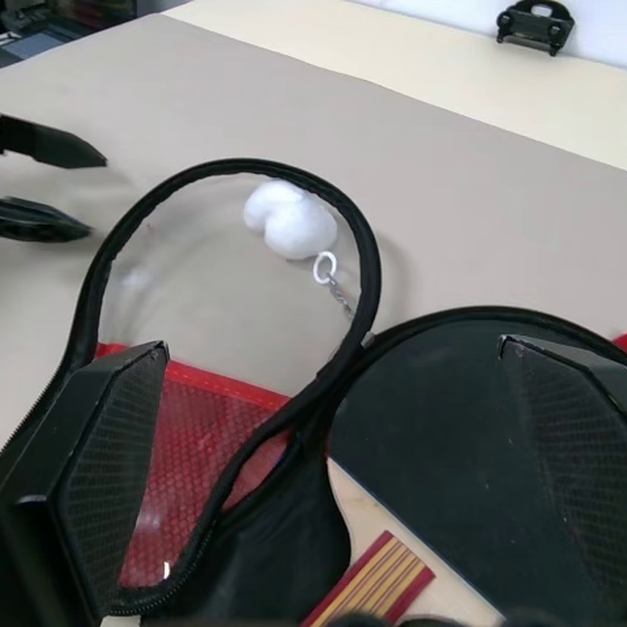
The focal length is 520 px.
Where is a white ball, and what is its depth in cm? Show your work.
Pixel: (295, 225)
Edges: (257, 188), (323, 250)
Span in the image = √((323 - 257)² + (250 - 188)²) = 91 px
Real span ≈ 5.9 cm
Depth = focal length · real span / span in the image = 520 · 5.9 / 91 = 33.7 cm
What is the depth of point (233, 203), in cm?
39.5
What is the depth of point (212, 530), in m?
0.220
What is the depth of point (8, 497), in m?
0.058
